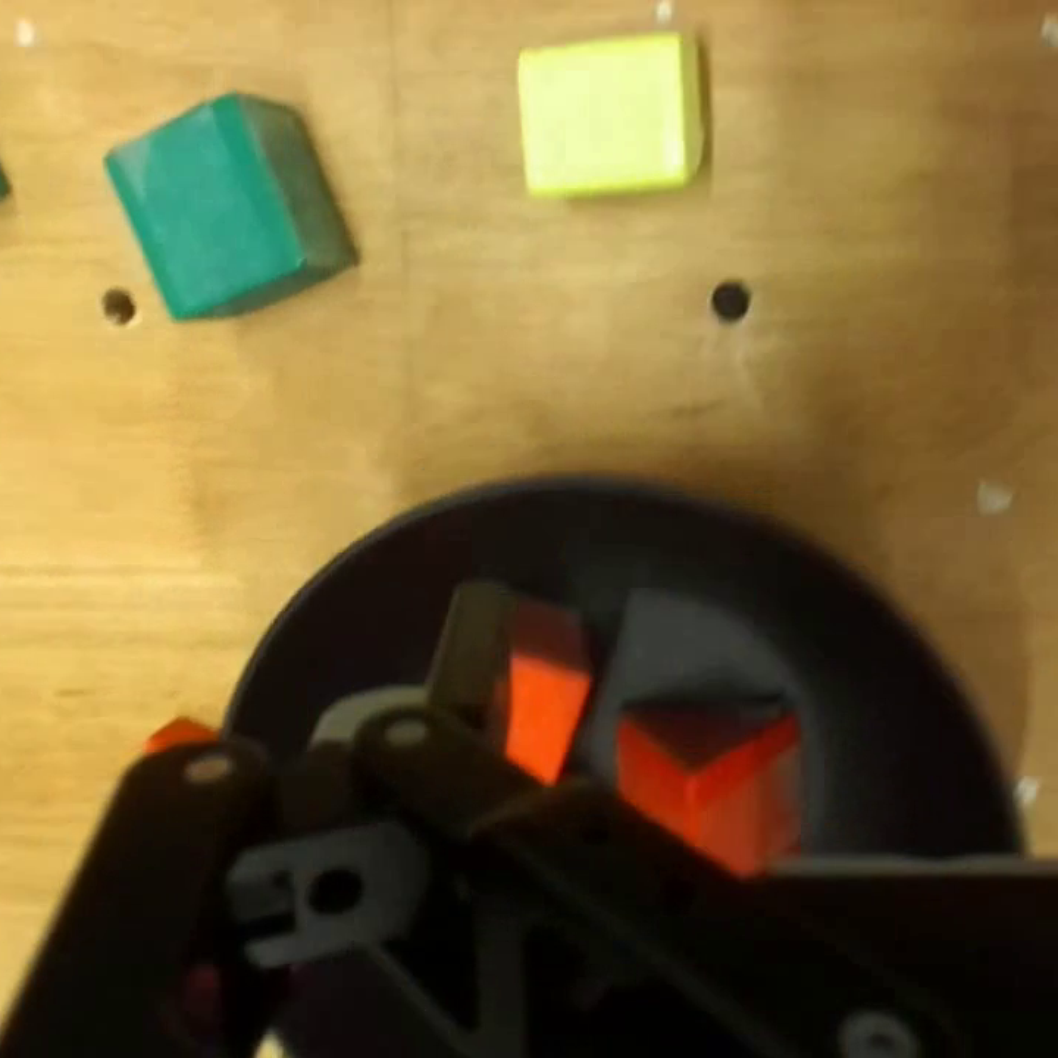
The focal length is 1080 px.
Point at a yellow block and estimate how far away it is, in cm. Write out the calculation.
Location: (609, 90)
Edge pixels: (522, 124), (703, 106)
Size in the image = sqrt((703 - 522)^2 + (124 - 106)^2) = 182 px
True size: about 3.8 cm
Depth = focal length * true size / size in the image = 1080 * 3.8 / 182 = 22.5 cm
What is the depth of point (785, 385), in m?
0.26
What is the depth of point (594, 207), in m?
0.25
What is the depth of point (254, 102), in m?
0.24
